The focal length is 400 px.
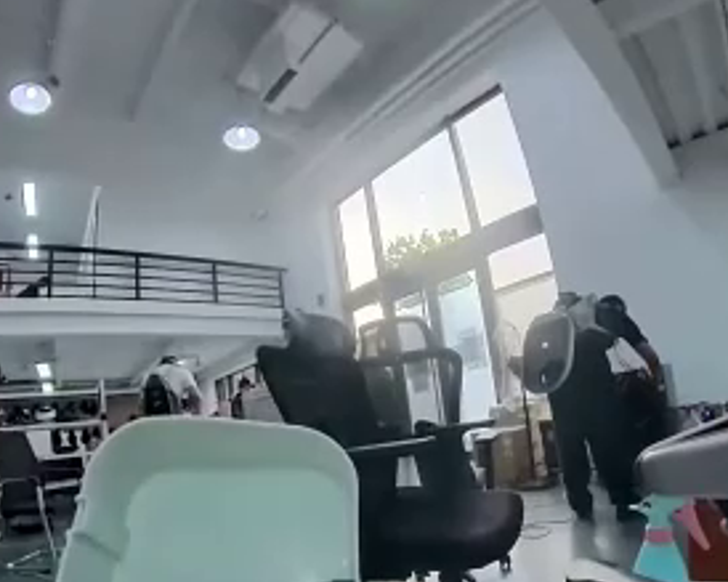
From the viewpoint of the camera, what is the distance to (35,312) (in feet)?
13.543

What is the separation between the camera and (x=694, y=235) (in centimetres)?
290.9

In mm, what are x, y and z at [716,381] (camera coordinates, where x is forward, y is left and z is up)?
(2570, -2803, -558)

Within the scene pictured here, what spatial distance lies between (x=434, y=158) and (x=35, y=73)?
17.920 ft

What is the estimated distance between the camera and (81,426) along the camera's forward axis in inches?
167.09

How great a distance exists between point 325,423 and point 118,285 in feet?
17.238

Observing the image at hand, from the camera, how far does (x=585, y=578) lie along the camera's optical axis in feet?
0.730

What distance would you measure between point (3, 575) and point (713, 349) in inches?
213.49

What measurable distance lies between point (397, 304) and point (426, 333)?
385.5cm

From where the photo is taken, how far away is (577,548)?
1583 mm

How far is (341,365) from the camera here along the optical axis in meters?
1.376

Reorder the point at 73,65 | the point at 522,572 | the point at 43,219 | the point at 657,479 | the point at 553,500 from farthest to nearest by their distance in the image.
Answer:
the point at 43,219
the point at 73,65
the point at 553,500
the point at 522,572
the point at 657,479

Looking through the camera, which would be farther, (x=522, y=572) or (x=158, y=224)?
(x=158, y=224)

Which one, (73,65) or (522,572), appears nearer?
(522,572)

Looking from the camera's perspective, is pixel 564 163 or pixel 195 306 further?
pixel 195 306

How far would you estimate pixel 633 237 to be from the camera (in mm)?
3293

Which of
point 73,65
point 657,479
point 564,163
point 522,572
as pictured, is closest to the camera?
point 657,479

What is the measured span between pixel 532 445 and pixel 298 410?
3.018 metres

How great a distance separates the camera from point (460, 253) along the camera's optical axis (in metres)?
4.853

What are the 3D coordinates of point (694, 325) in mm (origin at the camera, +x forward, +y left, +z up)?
(2788, -2691, -146)

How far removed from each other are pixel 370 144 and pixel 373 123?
421 millimetres

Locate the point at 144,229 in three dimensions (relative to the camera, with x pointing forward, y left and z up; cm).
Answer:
(581.5, 331.8, 105.0)

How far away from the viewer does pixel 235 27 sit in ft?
15.696
